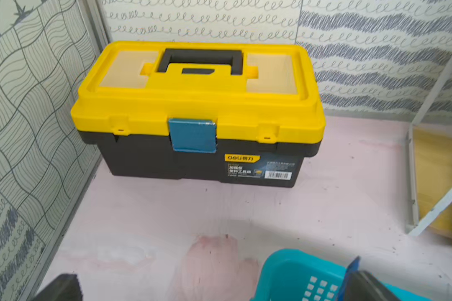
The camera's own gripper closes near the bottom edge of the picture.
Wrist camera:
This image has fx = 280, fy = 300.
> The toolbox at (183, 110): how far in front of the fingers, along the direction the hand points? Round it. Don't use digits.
Twenty-nine centimetres
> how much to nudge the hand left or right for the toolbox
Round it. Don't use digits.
Left by four centimetres
